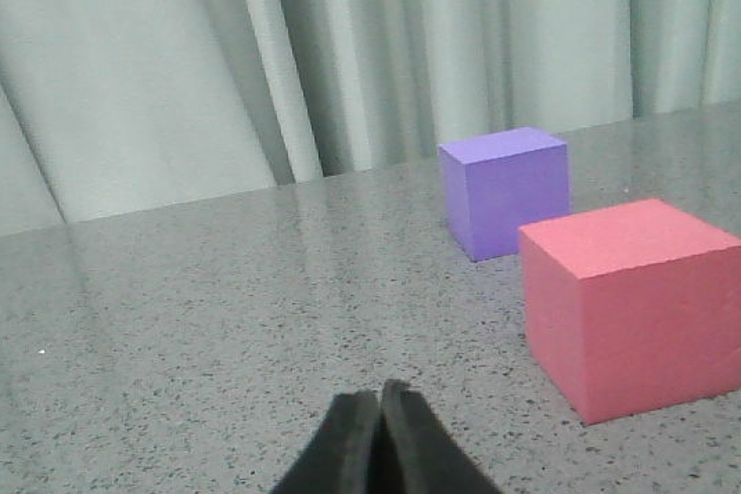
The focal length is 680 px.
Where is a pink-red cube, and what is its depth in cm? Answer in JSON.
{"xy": [635, 285], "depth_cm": 22.6}
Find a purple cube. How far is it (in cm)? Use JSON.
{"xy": [506, 179], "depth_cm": 38.1}
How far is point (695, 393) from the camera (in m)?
0.25
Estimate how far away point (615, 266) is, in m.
0.23
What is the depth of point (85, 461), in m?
0.27
